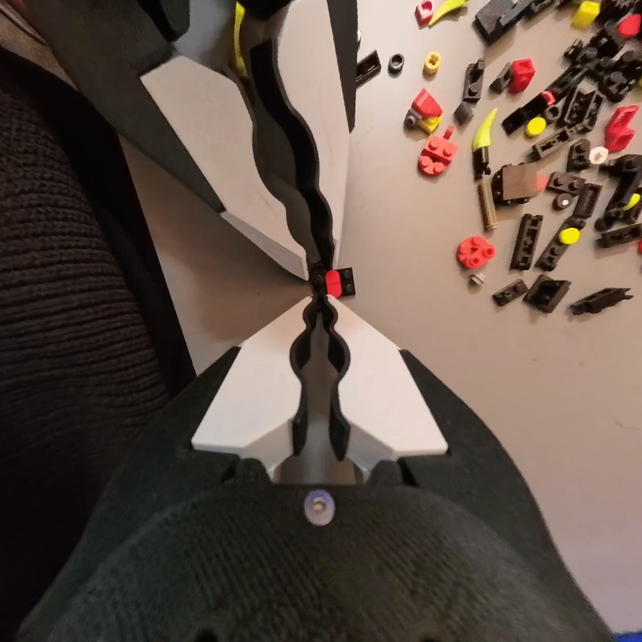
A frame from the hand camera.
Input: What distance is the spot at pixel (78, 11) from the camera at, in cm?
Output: 6.1 centimetres
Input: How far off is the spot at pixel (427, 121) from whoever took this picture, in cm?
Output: 14.0 centimetres
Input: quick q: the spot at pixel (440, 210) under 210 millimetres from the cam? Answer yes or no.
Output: yes
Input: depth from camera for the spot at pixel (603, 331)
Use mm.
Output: 151 millimetres
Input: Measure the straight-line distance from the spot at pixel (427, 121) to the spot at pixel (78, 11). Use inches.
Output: 5.5 inches
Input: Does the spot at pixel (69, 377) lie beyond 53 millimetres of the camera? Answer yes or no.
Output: yes
